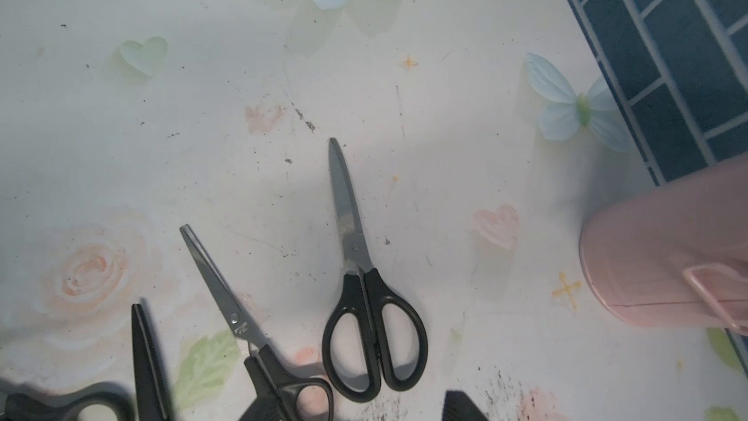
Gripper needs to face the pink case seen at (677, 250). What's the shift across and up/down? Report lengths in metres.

Right by 0.187m / up by 0.003m

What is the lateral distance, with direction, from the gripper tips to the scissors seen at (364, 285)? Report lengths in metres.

Right by 0.008m

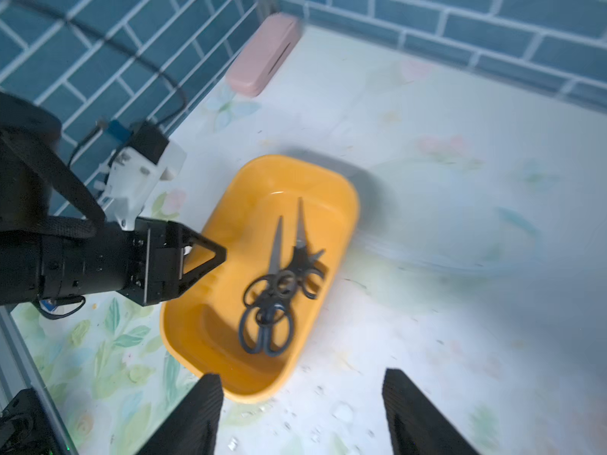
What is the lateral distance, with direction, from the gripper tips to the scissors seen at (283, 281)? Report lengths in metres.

Left by 0.016m

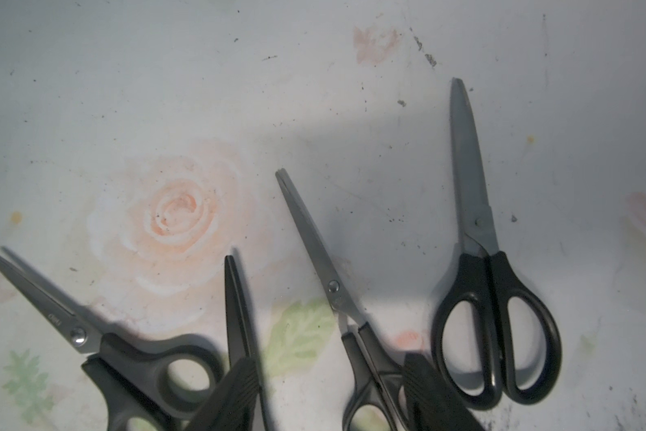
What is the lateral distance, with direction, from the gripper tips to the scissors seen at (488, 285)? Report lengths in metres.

Right by 0.092m

